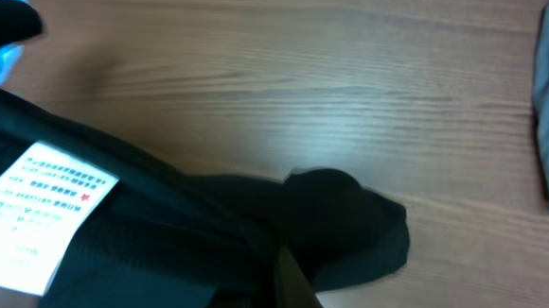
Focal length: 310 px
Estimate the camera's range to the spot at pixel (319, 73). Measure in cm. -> It's about 39.6 centimeters away.
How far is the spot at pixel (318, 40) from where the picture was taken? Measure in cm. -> 39.8 centimeters.
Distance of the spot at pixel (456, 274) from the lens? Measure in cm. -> I'd say 36.2 centimeters.
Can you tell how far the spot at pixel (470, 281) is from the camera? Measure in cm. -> The camera is 36.0 centimeters from the spot at pixel (470, 281).
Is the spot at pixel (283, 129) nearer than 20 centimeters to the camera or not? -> Nope.
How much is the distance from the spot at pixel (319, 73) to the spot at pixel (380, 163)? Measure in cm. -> The distance is about 13.8 centimeters.
